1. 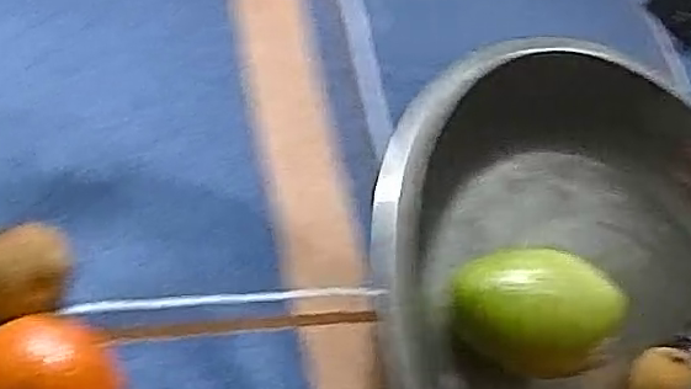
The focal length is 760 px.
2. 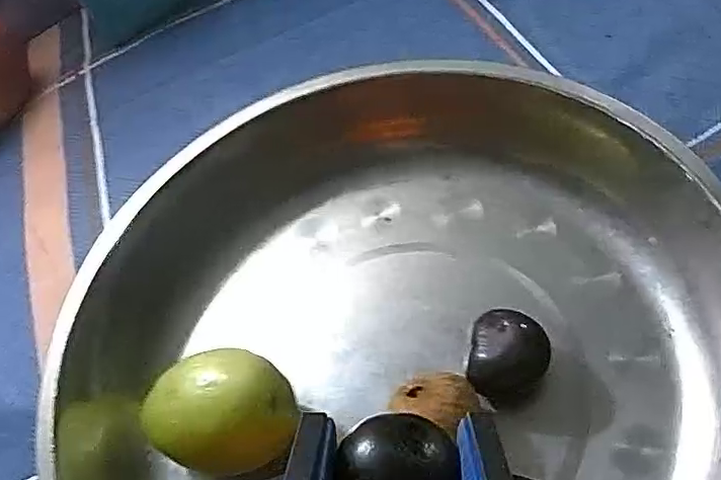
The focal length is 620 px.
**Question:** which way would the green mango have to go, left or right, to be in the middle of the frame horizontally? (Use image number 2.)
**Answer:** right

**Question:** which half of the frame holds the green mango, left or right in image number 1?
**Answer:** right

